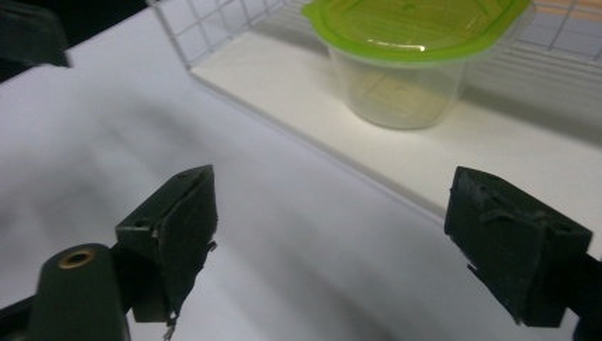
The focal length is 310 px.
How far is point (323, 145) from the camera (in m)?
0.199
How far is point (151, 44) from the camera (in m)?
0.353
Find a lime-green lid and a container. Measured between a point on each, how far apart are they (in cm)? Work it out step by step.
Lime-green lid: at (381, 39), depth: about 15.3 cm
Container: at (403, 44), depth: about 14.7 cm
Difference in the image plane: about 1.1 cm
Depth difference = 15.3 - 14.7 = 0.6 cm
Straight-line distance = sqrt(difference in the image plane^2 + depth difference^2) = sqrt(1.1^2 + 0.6^2) = 1.3 cm
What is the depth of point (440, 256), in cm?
15.5
